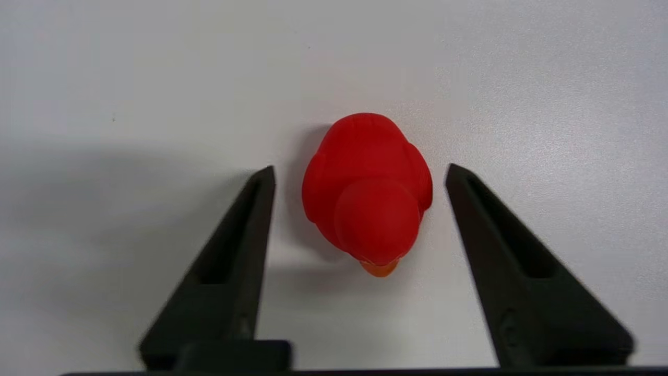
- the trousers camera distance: can't see any trousers
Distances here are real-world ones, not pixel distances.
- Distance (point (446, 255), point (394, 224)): 2.0 inches
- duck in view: yes
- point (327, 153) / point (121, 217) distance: 3.6 inches
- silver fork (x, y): silver fork not found
